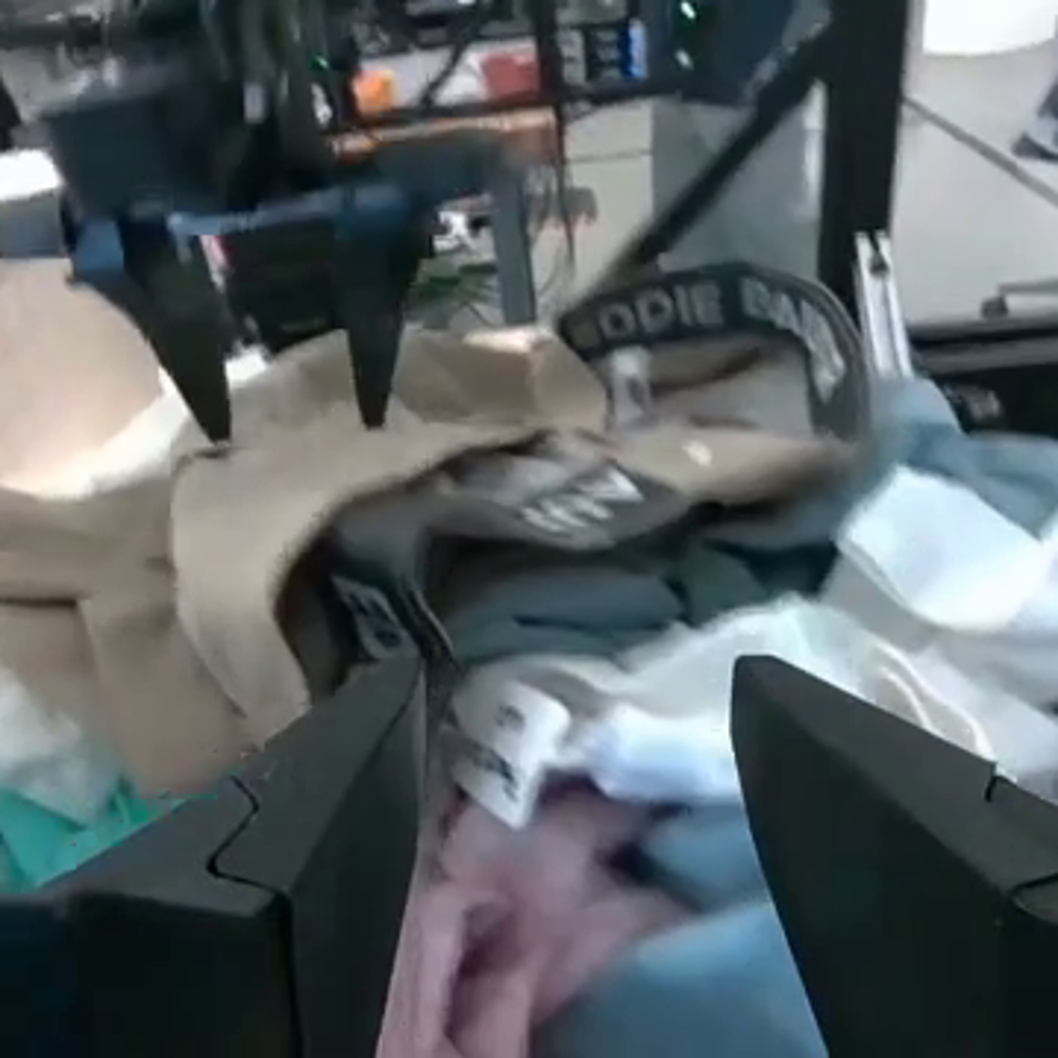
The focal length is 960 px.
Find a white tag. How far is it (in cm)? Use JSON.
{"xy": [515, 721], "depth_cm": 26.3}
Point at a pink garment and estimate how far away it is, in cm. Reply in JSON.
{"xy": [521, 921], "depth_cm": 25.1}
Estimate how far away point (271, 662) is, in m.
0.27
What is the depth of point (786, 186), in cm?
58.3
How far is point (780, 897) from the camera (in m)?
0.09
